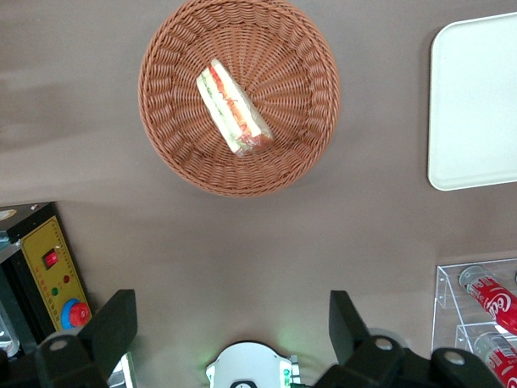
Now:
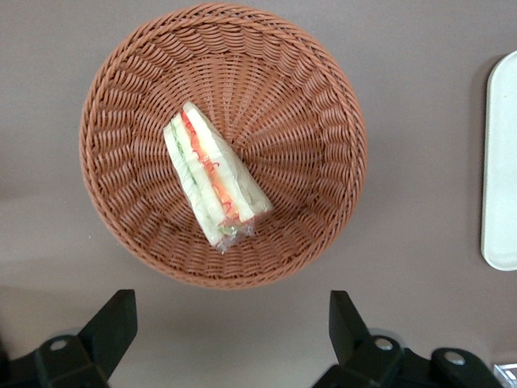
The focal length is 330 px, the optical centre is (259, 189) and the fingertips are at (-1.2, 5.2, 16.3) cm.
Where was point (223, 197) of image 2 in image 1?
[240, 122]
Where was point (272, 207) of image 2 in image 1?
[273, 138]
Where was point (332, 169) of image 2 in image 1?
[316, 110]
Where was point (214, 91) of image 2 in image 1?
[232, 51]
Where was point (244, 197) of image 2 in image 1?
[255, 123]
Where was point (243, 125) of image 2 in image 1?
[253, 77]
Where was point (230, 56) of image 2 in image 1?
[245, 25]
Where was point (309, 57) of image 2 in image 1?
[300, 26]
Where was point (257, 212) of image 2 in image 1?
[263, 133]
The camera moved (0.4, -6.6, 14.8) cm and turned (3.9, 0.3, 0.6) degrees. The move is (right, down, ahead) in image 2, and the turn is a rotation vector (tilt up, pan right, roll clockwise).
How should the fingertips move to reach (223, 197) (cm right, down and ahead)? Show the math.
Same point in image 1: (240, 122)
Lens distortion: small
With the camera's turn undone = (240, 122) rotated by (-3.9, -0.3, -0.6) degrees = (238, 145)
Parallax in y = 145 − 197 = -52 px
Pixels from centre = 145 − 189 = -44 px
Depth = (focal length × move down − pixels from centre × move ahead) ÷ parallax = (330 × (-6.6) − (-44) × 14.8) ÷ (-52) = (-2178 − (-651.2)) ÷ (-52) = -1526.8 ÷ (-52) = 29.4 cm
Right of the camera = (x − centre x) × depth ÷ focal length = (223 − 259) × 29.4 ÷ 330 = -3.2 cm
Down from the camera = (y − centre y) × depth ÷ focal length = (197 − 189) × 29.4 ÷ 330 = 0.7 cm
Offset = (right, down, depth) − fingertips = (-3.2, 0.7, 29.4) − (-1.2, 5.2, 16.3) = (-2.0, -4.5, 13.1) cm
Between the fingers? no
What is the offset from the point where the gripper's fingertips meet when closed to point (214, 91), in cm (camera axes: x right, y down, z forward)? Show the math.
Same point in image 1: (232, 51)
Lens distortion: small
With the camera's turn undone = (232, 51) rotated by (-3.9, -0.3, -0.6) degrees = (230, 77)
Parallax in x = 230 − 214 = 16 px
Pixels from centre = 230 − 259 = -29 px
Depth = (focal length × move right − pixels from centre × move ahead) ÷ parallax = (330 × 0.4 − (-29) × 14.8) ÷ 16 = (132 − (-429.2)) ÷ 16 = 561.2 ÷ 16 = 35.1 cm
Right of the camera ≈ -4.9 cm
Down from the camera ≈ -10.6 cm
Offset = (right, down, depth) − fingertips = (-4.9, -10.6, 35.1) − (-1.2, 5.2, 16.3) = (-3.7, -15.8, 18.8) cm
Between the fingers? no
